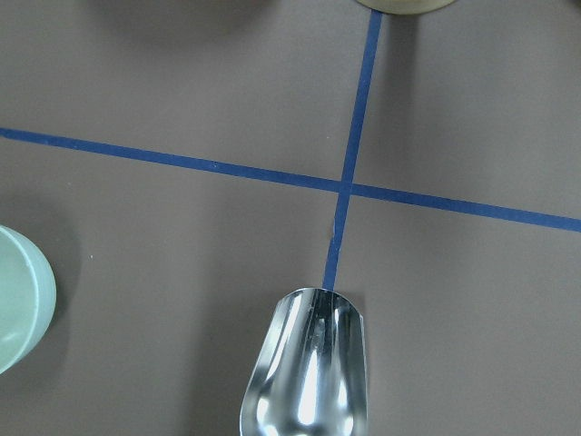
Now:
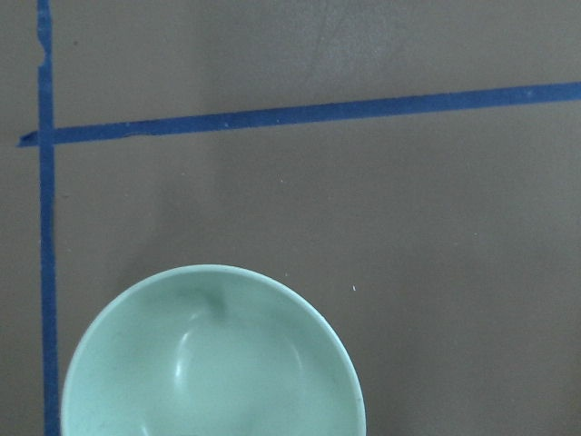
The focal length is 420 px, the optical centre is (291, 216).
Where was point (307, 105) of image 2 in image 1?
[93, 142]
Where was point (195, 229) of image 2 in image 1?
[15, 200]
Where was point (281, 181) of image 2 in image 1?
[68, 183]
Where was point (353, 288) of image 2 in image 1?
[91, 257]
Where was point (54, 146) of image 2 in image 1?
out of view
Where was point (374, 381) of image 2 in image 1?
[88, 311]
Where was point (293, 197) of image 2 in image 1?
[72, 195]
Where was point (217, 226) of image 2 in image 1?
[27, 201]
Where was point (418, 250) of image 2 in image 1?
[131, 242]
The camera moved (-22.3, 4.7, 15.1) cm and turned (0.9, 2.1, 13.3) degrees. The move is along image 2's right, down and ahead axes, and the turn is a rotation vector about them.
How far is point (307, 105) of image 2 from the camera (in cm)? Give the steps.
Same point in image 1: (93, 142)
Lens distortion: small
Without the rotation = (93, 142) rotated by (-0.9, -2.1, -13.3) degrees = (63, 197)
Parallax in x = 63 - 307 = -244 px
Pixels from centre = 63 - 291 = -228 px
Depth = (focal length * move right - pixels from centre * move ahead) / parallax = (420 * (-22.3) - (-228) * 15.1) / (-244) = (-9366 - (-3442.8)) / (-244) = -5923.2 / (-244) = 24.3 cm
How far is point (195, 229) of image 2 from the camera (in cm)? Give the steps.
Same point in image 1: (15, 200)
Lens distortion: small
Without the rotation = (15, 200) rotated by (-0.9, -2.1, -13.3) degrees = (-3, 274)
Parallax in x = -3 - 195 = -198 px
Pixels from centre = -3 - 291 = -294 px
Depth = (focal length * move right - pixels from centre * move ahead) / parallax = (420 * (-22.3) - (-294) * 15.1) / (-198) = (-9366 - (-4439.4)) / (-198) = -4926.6 / (-198) = 24.9 cm
